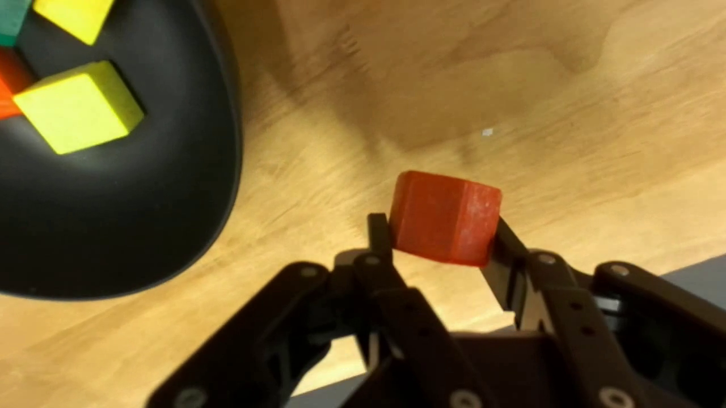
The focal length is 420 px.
**Question:** Compute the depth of the surface at x=684, y=301 in camera coordinates. [mm] Number only.
**Answer:** 106

**Question:** Compute the depth of the red block at x=446, y=219 in camera coordinates. [mm] Number only.
**Answer:** 145

**Question:** Compute the depth of the bowl at x=187, y=250 in camera coordinates. [mm] Number only.
**Answer:** 172

**Question:** Compute the depth of the surface at x=562, y=311 in camera coordinates. [mm] Number only.
**Answer:** 94

